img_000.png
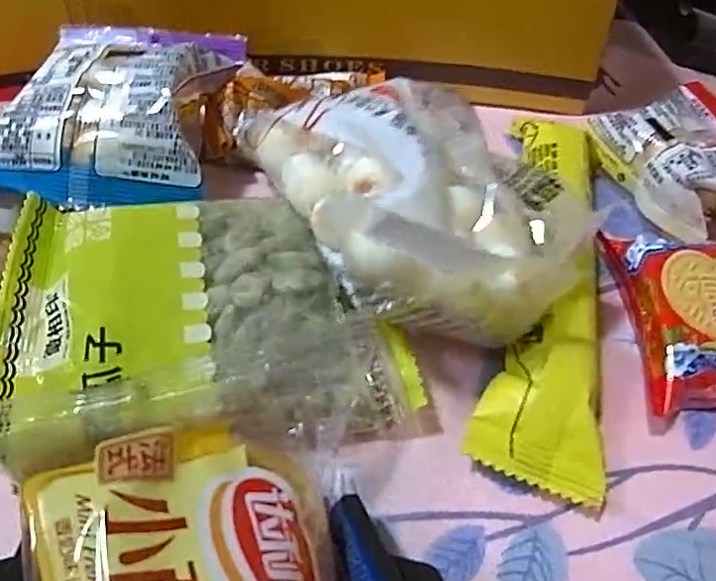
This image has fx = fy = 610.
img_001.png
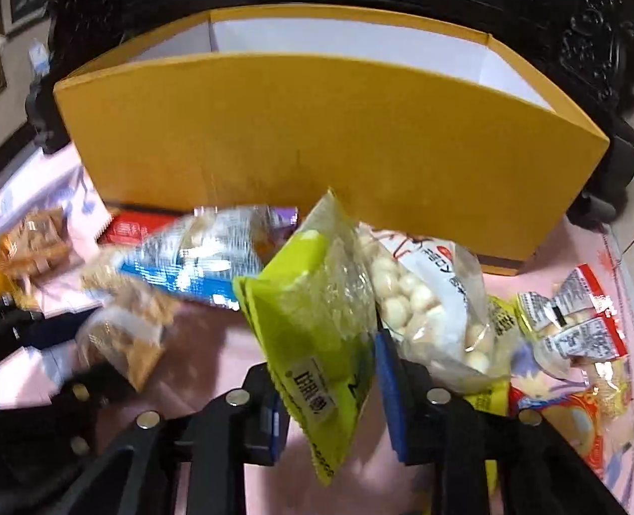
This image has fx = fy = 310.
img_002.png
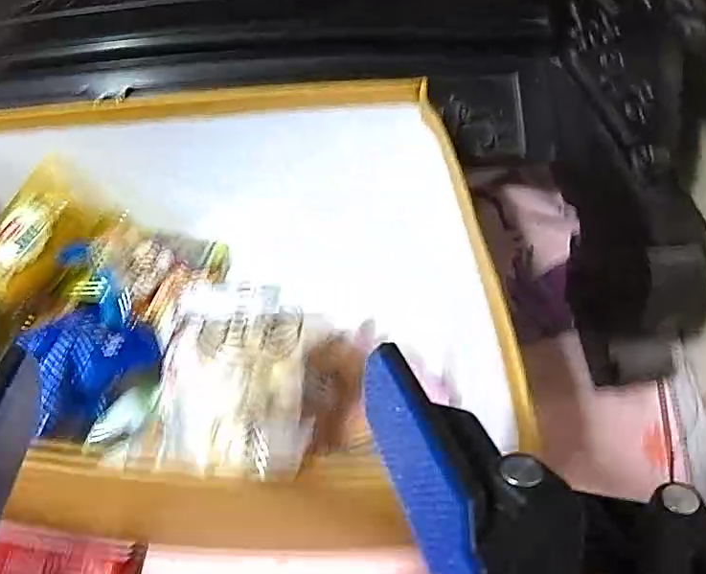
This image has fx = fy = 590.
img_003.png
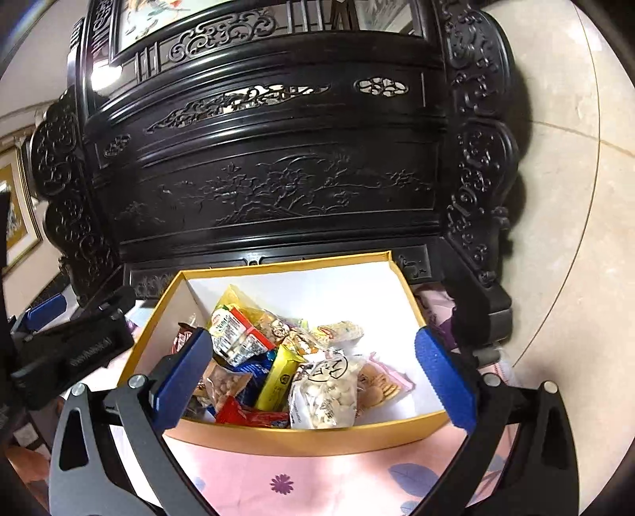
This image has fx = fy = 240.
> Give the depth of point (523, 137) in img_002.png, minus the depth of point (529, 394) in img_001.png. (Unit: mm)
253
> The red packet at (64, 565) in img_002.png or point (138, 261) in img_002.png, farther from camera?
point (138, 261) in img_002.png
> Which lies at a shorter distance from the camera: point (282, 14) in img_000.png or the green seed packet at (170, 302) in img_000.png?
green seed packet at (170, 302) in img_000.png
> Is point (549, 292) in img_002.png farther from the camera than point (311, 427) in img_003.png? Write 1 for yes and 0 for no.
1
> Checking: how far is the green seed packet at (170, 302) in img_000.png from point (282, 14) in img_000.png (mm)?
125
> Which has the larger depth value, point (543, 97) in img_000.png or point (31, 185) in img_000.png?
point (543, 97) in img_000.png
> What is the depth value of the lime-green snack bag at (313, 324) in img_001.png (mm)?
89
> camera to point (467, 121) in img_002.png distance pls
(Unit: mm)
384
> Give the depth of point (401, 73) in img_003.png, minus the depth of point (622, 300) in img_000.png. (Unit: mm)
65
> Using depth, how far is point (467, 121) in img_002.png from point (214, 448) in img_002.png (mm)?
273
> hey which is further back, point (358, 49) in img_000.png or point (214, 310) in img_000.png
point (358, 49) in img_000.png
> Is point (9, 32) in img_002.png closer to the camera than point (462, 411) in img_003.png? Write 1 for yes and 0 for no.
0
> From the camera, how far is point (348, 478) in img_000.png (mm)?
132
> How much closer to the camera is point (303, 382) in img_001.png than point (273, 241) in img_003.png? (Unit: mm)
301
